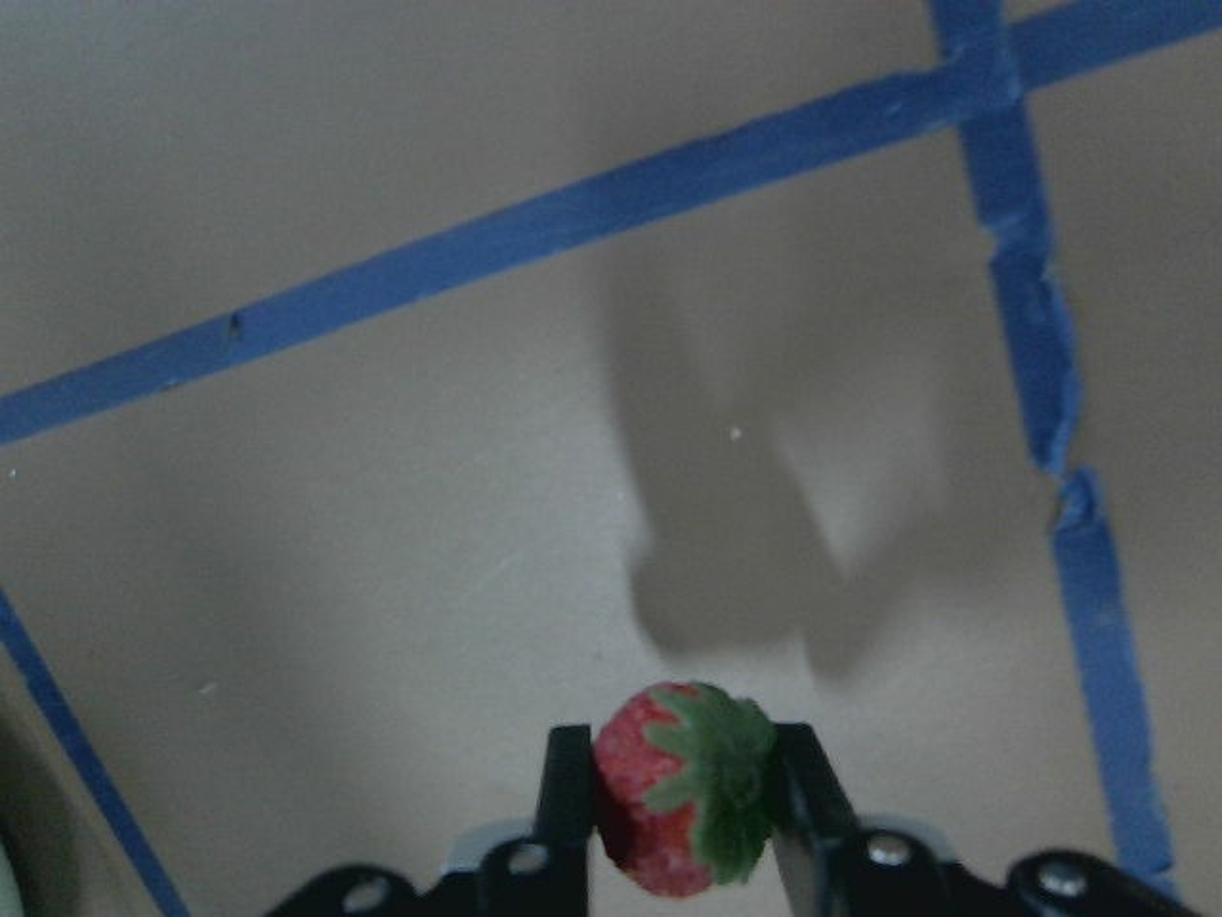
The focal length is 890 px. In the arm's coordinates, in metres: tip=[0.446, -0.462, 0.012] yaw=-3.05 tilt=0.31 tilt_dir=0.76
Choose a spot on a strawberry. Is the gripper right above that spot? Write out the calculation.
Strawberry: pixel (684, 749)
Spot straight below the gripper: (681, 780)
Gap right in the image ≈ 0.004 m
Gap up in the image ≈ 0.022 m
Image right, in the arm's axes = (cos(yaw), sin(yaw)) = (cos(-3.05), sin(-3.05)) = (-0.996, -0.091)
Image up, in the arm's axes = (-sin(yaw), cos(yaw)) = (0.091, -0.996)
Move = gap right · image right + gap up · image up = 0.004 · (-0.996, -0.091) + 0.022 · (0.091, -0.996) = (-0.002, -0.022) m
New position = tip + move = (0.446, -0.462) + (-0.002, -0.022) = (0.444, -0.484) m
Distance to move = √((-0.002)² + (-0.022)²) = 0.022 m
Lined up (within 0.02 m)? 0.022 ≥ 0.02, so no
